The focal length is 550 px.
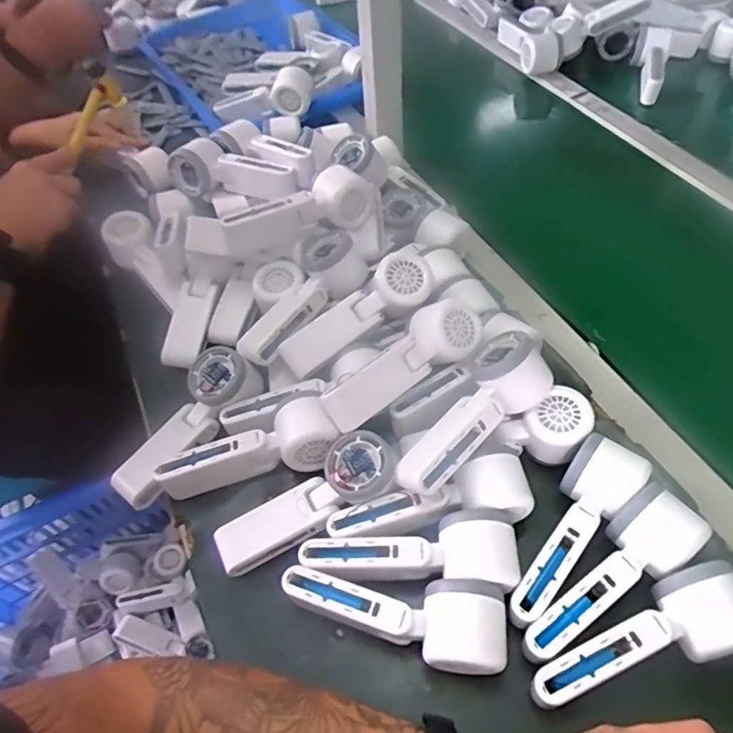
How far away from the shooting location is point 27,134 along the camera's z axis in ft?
2.14

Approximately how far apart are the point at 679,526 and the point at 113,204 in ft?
2.29

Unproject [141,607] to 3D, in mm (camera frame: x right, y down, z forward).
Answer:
(-353, 378, 866)

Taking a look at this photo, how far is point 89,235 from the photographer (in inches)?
24.18

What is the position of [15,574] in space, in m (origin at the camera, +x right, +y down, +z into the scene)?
(-0.570, 0.337, 0.897)

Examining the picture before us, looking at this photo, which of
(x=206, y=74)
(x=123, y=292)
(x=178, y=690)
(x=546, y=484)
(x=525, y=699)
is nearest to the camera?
(x=178, y=690)

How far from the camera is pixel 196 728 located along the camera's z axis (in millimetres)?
337

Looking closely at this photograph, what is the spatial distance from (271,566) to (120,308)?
0.34m

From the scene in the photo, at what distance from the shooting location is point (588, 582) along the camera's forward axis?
0.40 meters

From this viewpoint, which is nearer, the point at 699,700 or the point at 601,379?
the point at 699,700

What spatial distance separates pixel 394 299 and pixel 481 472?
0.18 m

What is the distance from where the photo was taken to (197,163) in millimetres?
630

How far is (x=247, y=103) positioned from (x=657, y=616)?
0.78 metres

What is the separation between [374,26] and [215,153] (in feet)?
0.78

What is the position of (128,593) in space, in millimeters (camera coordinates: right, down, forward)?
(-378, 361, 879)

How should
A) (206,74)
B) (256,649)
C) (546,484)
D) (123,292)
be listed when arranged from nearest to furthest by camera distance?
(256,649) < (546,484) < (123,292) < (206,74)

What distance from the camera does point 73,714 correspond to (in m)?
0.32

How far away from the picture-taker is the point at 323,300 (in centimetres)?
55.5

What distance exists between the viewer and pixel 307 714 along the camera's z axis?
1.138ft

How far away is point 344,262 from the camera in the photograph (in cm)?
56.3

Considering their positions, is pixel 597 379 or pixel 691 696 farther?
pixel 597 379

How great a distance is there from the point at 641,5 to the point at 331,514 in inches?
36.94

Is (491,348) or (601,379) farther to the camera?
(601,379)
